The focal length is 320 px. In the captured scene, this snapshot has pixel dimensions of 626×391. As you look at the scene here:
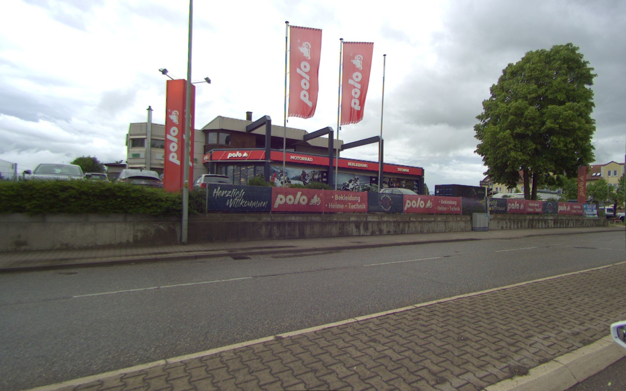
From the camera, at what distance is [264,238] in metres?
12.5

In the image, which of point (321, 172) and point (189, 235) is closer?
point (189, 235)

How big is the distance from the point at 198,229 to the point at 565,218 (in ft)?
96.6

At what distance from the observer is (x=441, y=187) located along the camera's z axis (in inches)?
1419

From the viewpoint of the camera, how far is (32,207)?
29.4 feet

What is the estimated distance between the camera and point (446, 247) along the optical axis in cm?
1157

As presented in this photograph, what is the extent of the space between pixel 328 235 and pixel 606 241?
1265cm

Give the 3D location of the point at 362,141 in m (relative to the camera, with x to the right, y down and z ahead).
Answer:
(5.93, -6.81, 40.63)

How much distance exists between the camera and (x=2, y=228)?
342 inches

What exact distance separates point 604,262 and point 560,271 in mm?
2179

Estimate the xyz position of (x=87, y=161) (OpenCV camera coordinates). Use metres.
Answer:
(-51.34, -7.98, 72.31)

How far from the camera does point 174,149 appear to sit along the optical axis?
1172cm

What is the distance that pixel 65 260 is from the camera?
30.8 ft

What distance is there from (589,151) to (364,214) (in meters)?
31.9

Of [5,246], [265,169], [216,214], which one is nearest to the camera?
[5,246]

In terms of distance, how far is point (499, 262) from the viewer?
831cm

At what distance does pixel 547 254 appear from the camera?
32.5ft

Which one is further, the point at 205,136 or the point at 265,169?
the point at 205,136

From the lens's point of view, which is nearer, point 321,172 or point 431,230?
point 431,230

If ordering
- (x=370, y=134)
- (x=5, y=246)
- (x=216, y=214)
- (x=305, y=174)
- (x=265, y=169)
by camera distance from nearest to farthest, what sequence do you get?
1. (x=5, y=246)
2. (x=216, y=214)
3. (x=265, y=169)
4. (x=305, y=174)
5. (x=370, y=134)

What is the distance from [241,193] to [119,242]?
14.0 ft

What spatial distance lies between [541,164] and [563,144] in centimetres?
243

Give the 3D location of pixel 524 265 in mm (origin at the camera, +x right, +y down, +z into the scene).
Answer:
(5111, 1580, 7853)
